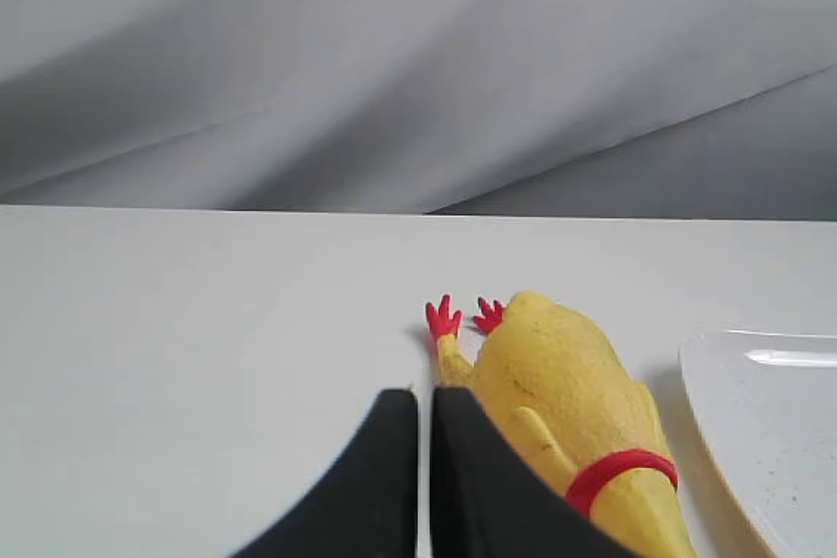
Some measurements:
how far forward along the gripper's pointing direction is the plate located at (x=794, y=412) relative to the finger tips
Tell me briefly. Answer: Approximately 277 mm.
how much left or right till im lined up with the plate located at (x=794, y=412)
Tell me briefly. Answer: 220 mm right, roughly.
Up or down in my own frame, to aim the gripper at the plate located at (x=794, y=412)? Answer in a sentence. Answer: It's down.
